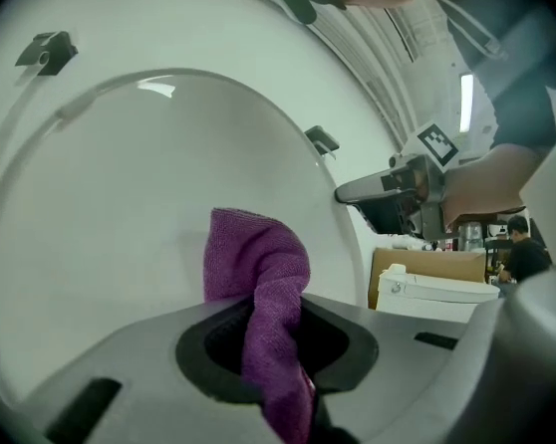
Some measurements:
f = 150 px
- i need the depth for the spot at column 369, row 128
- It's about 128.6 cm away.
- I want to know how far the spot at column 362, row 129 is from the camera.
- I'd say 113.9 cm.
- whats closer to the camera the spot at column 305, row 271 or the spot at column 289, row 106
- It looks like the spot at column 305, row 271 is nearer.
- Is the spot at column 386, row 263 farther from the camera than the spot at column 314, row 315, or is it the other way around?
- The spot at column 386, row 263, it's more distant.
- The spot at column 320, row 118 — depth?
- That's 72.6 cm.
